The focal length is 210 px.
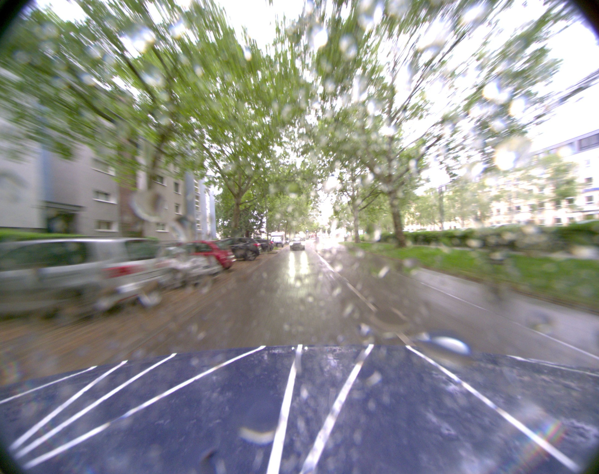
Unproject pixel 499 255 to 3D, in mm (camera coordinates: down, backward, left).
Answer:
(518, -6922, -6559)

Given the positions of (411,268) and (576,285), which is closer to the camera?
(576,285)

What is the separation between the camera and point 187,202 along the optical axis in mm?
29705

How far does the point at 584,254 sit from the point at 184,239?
34.9m

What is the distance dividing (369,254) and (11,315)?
1942cm

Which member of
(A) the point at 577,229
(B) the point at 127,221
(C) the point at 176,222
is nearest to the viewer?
(A) the point at 577,229

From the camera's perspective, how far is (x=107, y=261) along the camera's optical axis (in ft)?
13.5

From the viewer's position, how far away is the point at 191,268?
21.8 feet

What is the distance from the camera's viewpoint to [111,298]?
4018 mm

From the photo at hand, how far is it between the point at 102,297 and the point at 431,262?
42.3 feet

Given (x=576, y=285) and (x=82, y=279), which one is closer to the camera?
(x=82, y=279)

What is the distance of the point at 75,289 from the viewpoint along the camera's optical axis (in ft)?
12.8

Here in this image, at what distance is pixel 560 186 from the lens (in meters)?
24.6

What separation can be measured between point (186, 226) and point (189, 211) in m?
2.21

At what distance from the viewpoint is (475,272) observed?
8105 mm

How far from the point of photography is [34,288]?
3.90 m

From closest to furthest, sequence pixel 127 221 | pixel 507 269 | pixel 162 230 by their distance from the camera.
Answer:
1. pixel 507 269
2. pixel 127 221
3. pixel 162 230

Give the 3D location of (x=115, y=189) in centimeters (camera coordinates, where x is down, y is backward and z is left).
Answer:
(-487, -2077, 1827)

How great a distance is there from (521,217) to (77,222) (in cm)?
8310

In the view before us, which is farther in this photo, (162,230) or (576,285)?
(162,230)

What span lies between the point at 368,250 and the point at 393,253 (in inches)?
247

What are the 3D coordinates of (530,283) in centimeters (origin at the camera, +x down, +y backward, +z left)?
(125, -605, -662)

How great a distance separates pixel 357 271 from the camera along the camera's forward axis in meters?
10.1
